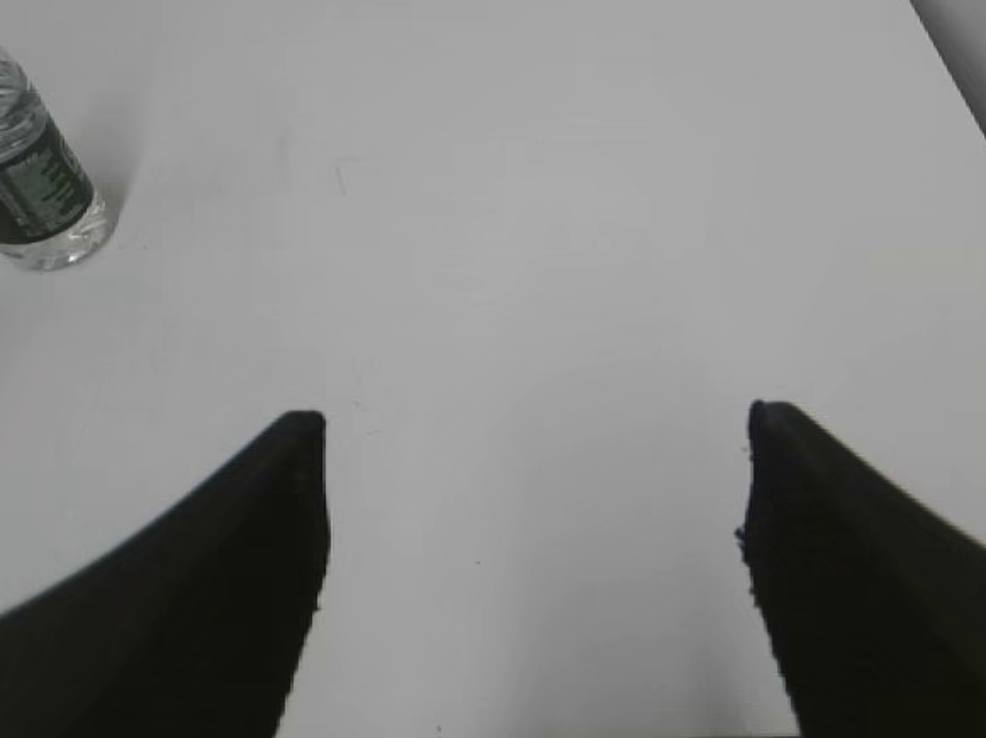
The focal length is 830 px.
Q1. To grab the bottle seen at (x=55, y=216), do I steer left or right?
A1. Going by the photo, left.

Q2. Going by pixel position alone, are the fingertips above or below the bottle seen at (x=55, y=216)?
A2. The fingertips appear below the bottle seen at (x=55, y=216) in the shot.

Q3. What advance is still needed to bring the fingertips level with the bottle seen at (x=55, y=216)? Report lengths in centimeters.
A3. Estimated 30.8 centimetres.

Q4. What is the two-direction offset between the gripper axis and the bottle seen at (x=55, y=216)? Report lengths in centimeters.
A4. You'd move 23.7 centimetres left and 6.3 centimetres down.

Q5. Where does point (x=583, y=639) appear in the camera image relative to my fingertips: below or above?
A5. Point (x=583, y=639) appears below the fingertips in the camera image.

